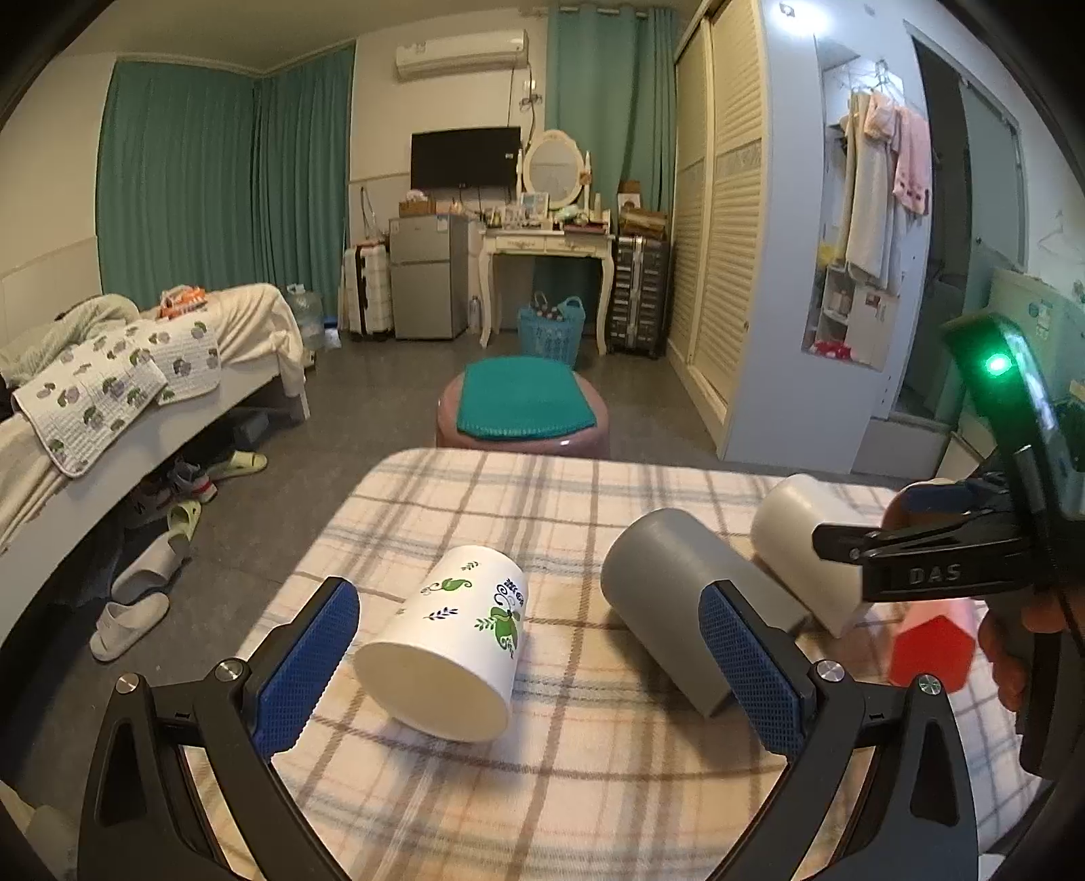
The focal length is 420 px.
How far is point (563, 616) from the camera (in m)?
0.236
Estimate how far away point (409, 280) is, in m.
2.344
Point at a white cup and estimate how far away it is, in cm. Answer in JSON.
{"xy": [439, 668], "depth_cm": 13.9}
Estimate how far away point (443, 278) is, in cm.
233.0
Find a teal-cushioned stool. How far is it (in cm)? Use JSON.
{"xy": [521, 405], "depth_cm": 59.0}
